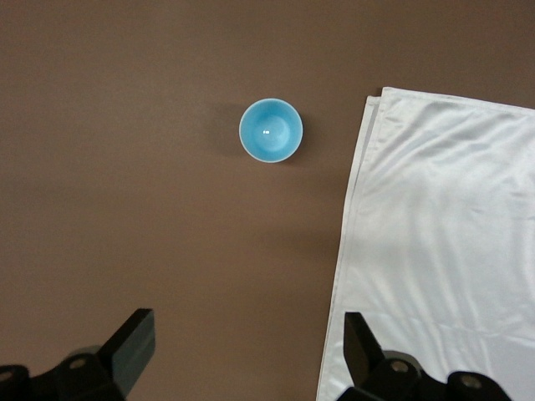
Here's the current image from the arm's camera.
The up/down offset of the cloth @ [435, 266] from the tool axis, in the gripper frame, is 6.5 cm down.
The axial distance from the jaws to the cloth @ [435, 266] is 33.3 cm.
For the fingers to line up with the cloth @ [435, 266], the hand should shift 26.8 cm to the right.
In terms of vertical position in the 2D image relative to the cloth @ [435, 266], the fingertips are further down.
